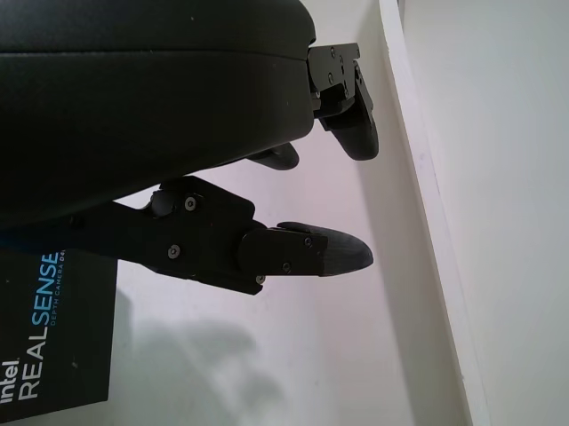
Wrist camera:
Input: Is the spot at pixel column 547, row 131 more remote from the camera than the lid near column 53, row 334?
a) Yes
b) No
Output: a) Yes
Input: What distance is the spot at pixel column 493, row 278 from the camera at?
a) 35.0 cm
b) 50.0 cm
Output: b) 50.0 cm
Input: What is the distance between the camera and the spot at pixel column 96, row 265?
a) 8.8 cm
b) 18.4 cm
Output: b) 18.4 cm
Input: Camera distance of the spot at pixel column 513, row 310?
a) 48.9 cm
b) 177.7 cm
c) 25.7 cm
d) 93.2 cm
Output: a) 48.9 cm
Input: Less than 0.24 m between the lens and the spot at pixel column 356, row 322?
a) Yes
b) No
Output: b) No
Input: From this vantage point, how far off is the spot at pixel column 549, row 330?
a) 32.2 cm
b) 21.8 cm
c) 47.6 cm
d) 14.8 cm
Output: c) 47.6 cm
